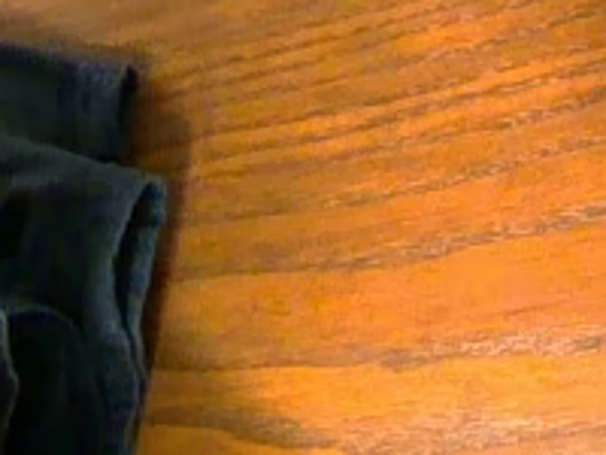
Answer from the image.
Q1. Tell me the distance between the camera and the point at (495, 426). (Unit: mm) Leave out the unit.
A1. 232

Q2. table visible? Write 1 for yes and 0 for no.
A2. 1

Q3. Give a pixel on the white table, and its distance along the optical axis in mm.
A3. Not visible.

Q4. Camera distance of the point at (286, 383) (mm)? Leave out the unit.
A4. 261

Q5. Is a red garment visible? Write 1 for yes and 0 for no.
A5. 0

